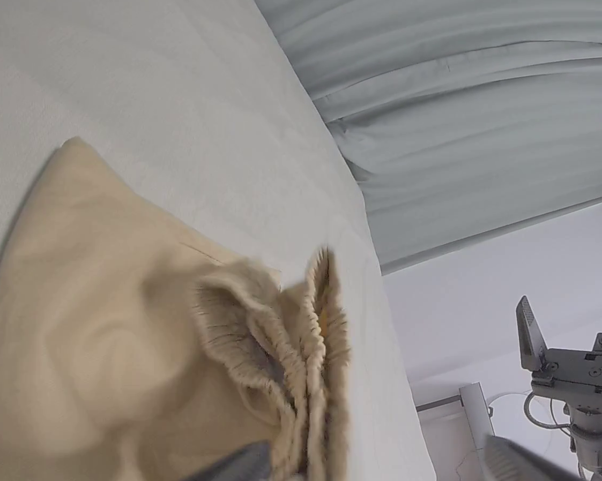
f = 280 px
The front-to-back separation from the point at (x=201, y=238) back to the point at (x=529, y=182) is 1.1 m.
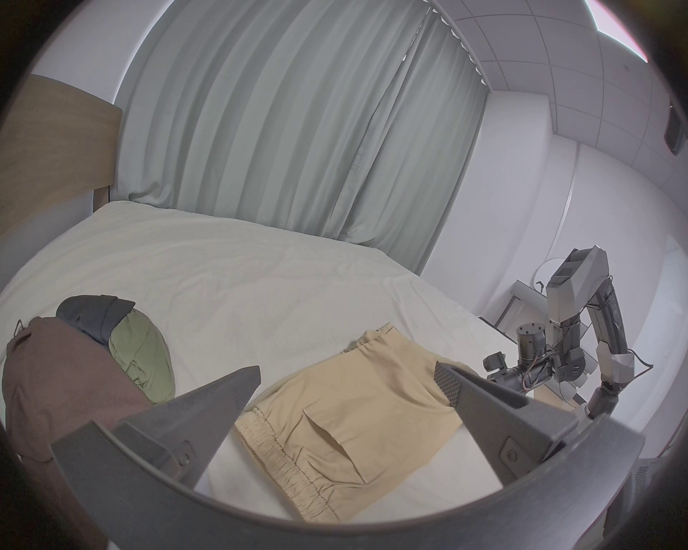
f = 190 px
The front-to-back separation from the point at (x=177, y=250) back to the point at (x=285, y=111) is 0.4 m.
